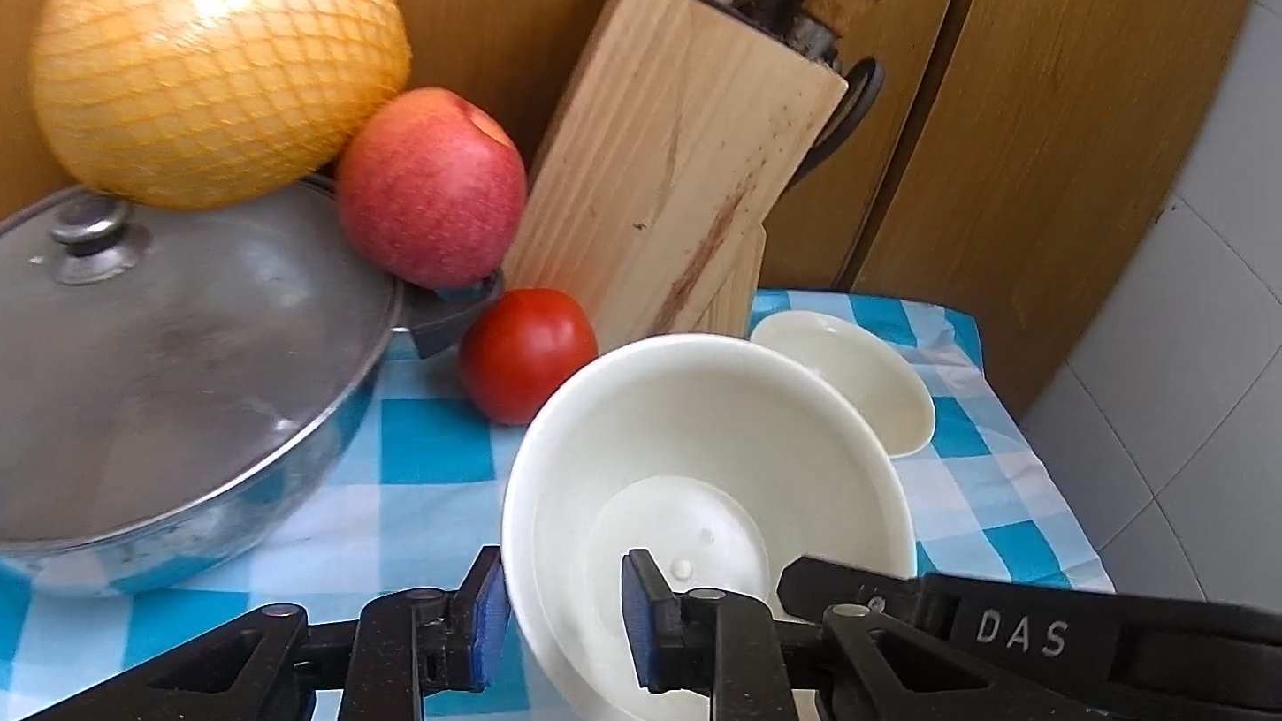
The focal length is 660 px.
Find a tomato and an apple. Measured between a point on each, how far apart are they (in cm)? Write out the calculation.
Tomato: pixel (532, 338), depth: about 29.9 cm
Apple: pixel (430, 179), depth: about 23.1 cm
Gap in the image plane: about 6.3 cm
Depth gap = 29.9 - 23.1 = 6.8 cm
Total distance = sqrt(gap in the image plane^2 + depth gap^2) = sqrt(6.3^2 + 6.8^2) = 9.3 cm
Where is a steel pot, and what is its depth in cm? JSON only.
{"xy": [115, 390], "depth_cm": 18.6}
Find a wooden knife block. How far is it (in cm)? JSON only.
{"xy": [685, 123], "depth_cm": 27.2}
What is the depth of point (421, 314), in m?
0.28
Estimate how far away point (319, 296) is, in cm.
24.5
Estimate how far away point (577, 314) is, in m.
0.31
